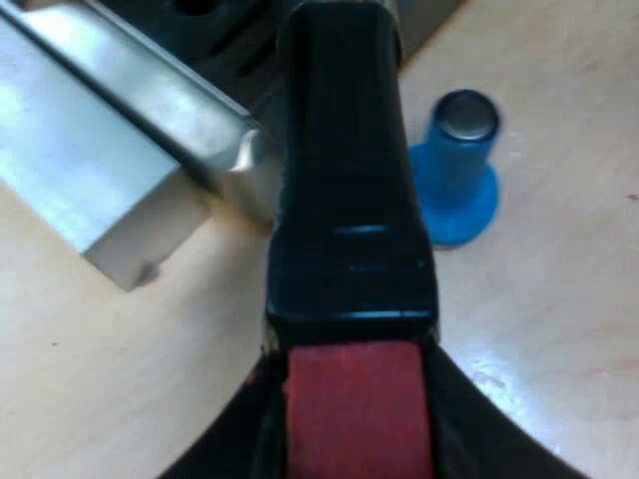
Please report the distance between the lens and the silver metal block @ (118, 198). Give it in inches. 9.1 inches.
